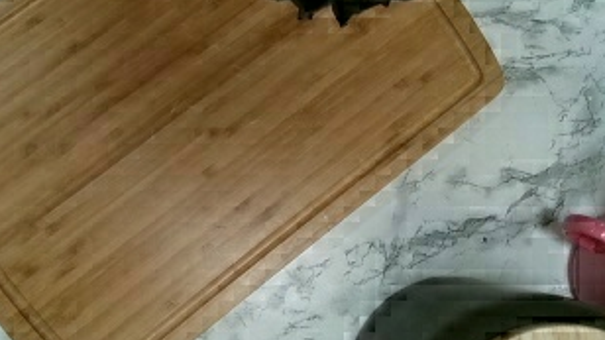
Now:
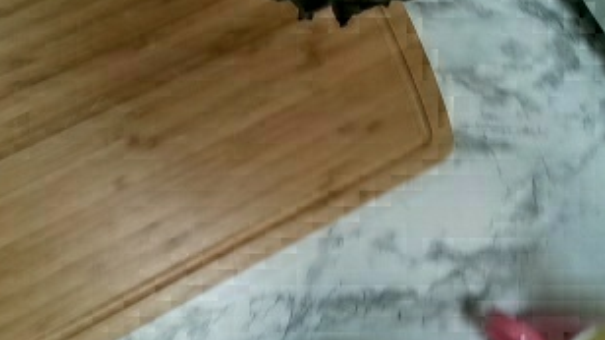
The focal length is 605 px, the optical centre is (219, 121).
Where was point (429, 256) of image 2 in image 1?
[501, 182]
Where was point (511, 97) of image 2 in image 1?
[549, 25]
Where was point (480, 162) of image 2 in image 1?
[532, 89]
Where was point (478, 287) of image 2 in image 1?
[553, 200]
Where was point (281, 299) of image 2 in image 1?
[373, 246]
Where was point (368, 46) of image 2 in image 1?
[405, 5]
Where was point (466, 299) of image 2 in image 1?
[544, 213]
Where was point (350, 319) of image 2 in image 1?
[440, 251]
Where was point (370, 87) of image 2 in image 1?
[414, 42]
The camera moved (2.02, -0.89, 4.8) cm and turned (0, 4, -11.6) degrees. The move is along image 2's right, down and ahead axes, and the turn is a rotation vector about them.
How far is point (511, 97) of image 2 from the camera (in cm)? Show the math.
In image 1: (549, 25)
Lens distortion: small
With the camera's turn undone = (549, 25) rotated by (0, -4, 11.6) degrees = (508, 90)
Shift in y = 90 − 97 = -7 px, too small to triangulate
Depth by eye ≈ 45.8 cm
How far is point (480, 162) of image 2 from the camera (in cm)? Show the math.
In image 1: (532, 89)
Lens distortion: small
With the camera's turn undone = (532, 89) rotated by (0, -4, 11.6) degrees = (481, 147)
Shift in y = 147 − 162 = -15 px
Pixels from centre = 147 − 121 = 26 px
Depth = (focal length × move down − pixels from centre × move ahead) ÷ shift = (605 × (-0.89) − 26 × 4.8) ÷ (-15) = (-538.45 − 124.8) ÷ (-15) = -663.25 ÷ (-15) = 44.2 cm
